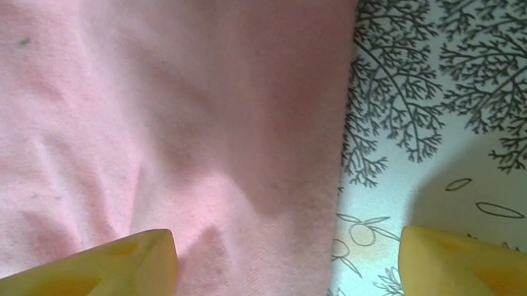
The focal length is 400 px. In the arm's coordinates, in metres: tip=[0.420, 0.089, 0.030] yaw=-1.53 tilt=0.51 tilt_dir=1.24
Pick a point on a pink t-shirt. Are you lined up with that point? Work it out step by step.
Pink t-shirt: pixel (158, 54)
Spot straight below the gripper: (304, 225)
Offset right in the image ≈ -0.040 m
Offset up in the image ≈ 0.043 m
Image right, in the arm's axes = (cos(yaw), sin(yaw)) = (cos(-1.53), sin(-1.53)) = (0.041, -0.999)
Image up, in the arm's axes = (-sin(yaw), cos(yaw)) = (0.999, 0.041)
Move = offset right * image right + offset up * image up = -0.040 * (0.041, -0.999) + 0.043 * (0.999, 0.041) = (0.041, 0.042) m
New position = tip + move = (0.420, 0.089) + (0.041, 0.042) = (0.461, 0.131) m
Length of the move = sqrt(0.041^2 + 0.042^2) = 0.059 m
Lined up (within 0.02 m)? 0.059 >= 0.02, so no
